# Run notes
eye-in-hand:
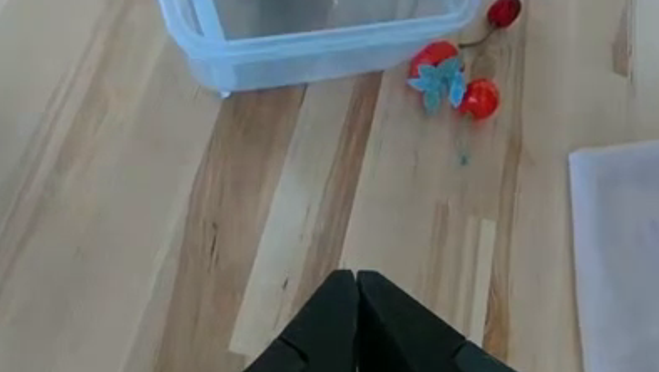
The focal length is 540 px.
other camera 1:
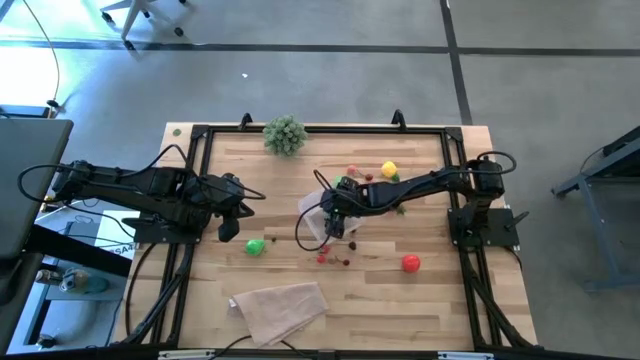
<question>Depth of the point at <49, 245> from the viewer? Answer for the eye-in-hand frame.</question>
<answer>25.6 centimetres</answer>
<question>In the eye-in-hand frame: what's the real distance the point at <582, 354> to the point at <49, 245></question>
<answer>29.0 centimetres</answer>
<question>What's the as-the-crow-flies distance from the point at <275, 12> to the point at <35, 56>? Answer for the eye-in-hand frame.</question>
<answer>14.0 centimetres</answer>
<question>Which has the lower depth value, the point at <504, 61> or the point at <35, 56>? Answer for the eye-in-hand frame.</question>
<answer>The point at <35, 56></answer>
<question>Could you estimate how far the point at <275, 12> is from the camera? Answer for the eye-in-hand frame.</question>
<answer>34.1 centimetres</answer>
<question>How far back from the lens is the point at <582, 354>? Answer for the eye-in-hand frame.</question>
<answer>30.4 centimetres</answer>
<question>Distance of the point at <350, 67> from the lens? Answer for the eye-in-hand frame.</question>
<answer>32.8 centimetres</answer>
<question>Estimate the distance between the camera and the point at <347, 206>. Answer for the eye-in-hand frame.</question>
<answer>30.2 centimetres</answer>
